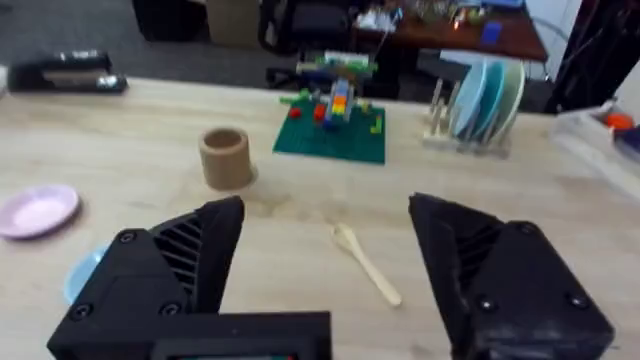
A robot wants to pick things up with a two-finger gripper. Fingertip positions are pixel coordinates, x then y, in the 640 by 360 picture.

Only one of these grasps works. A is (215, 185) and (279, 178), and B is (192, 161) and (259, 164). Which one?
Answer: B

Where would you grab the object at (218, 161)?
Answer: [[193, 163], [258, 155]]

